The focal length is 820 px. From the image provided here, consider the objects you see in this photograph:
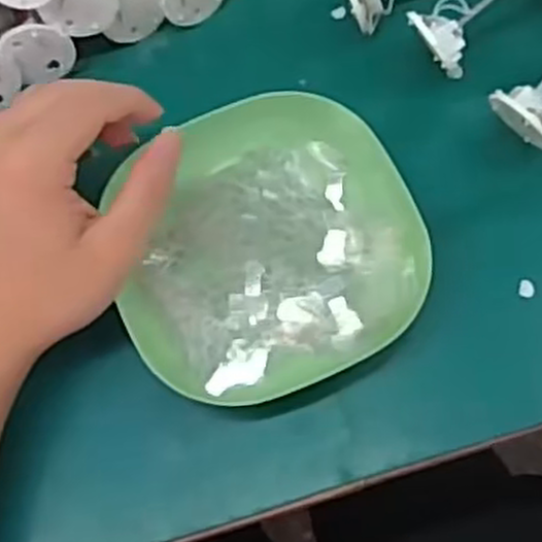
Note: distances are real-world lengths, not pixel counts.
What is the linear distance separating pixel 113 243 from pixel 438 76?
0.196 metres

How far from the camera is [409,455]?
0.368 metres

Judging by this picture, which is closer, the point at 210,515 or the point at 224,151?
the point at 210,515

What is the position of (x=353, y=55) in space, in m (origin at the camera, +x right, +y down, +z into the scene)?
(0.045, -0.115, 0.445)

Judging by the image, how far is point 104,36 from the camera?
1.475 ft

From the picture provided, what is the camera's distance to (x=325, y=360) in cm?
38.3

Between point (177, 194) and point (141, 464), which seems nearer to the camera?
point (141, 464)

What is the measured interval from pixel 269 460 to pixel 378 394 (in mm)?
59

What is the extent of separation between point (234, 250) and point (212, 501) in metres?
0.119

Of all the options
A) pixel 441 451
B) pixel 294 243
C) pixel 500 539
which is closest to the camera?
pixel 441 451

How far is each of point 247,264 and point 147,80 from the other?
13.6 cm

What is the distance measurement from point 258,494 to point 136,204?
14.1cm

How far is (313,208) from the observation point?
1.344 feet

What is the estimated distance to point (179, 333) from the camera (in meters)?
0.389

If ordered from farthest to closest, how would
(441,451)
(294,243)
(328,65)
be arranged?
(328,65), (294,243), (441,451)

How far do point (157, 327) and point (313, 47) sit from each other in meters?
0.176

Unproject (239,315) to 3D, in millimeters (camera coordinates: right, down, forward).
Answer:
(-14, 22, 391)

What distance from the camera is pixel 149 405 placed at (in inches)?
14.92

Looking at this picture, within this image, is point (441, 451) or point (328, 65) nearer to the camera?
point (441, 451)

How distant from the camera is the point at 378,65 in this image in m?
0.442

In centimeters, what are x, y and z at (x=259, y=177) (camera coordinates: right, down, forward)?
(-0.5, -4.7, 42.0)

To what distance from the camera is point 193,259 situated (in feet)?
1.334

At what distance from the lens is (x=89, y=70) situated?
1.504 feet
